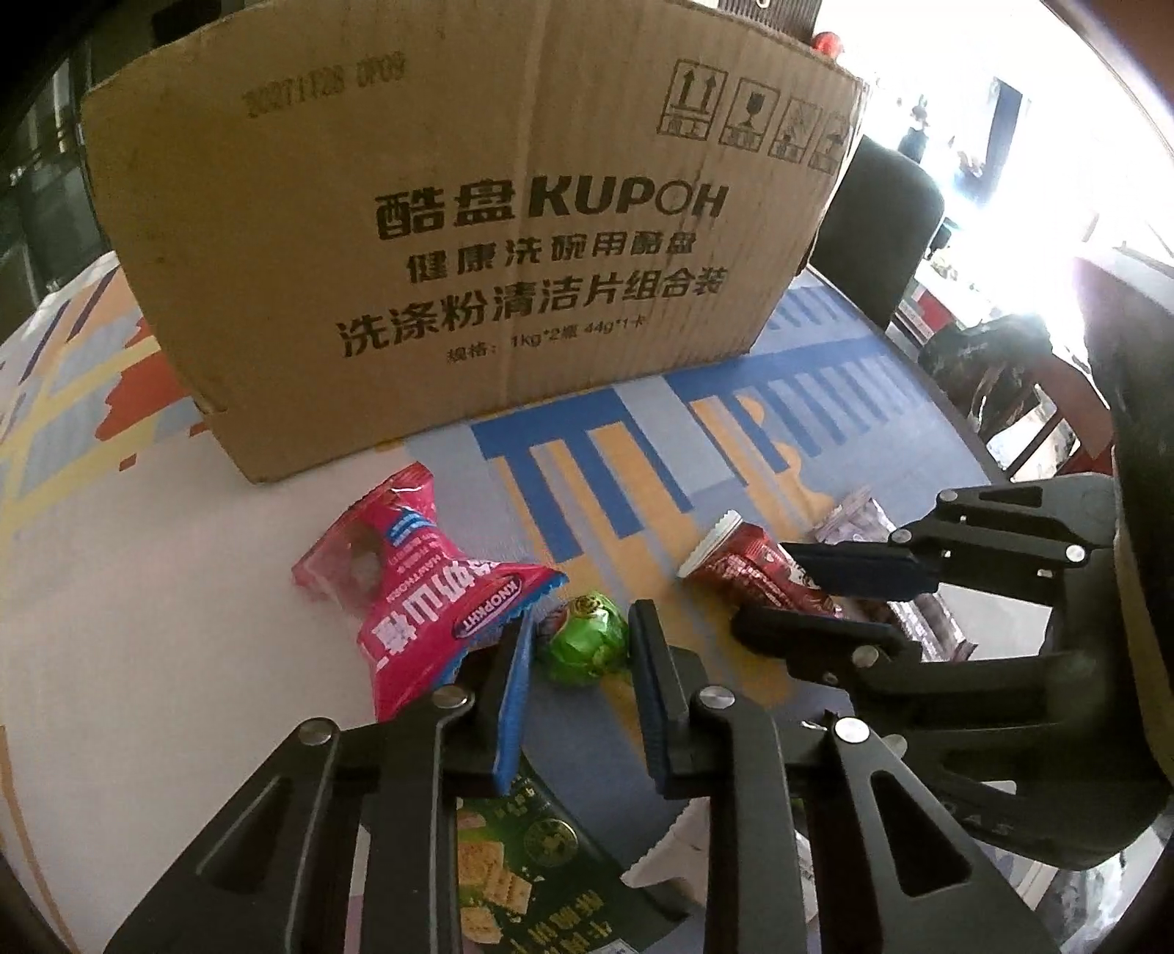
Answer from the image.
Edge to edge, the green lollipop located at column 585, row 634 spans 23 millimeters.
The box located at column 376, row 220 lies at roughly 82 millimeters from the camera.
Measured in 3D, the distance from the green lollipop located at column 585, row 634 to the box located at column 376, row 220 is 111 millimeters.
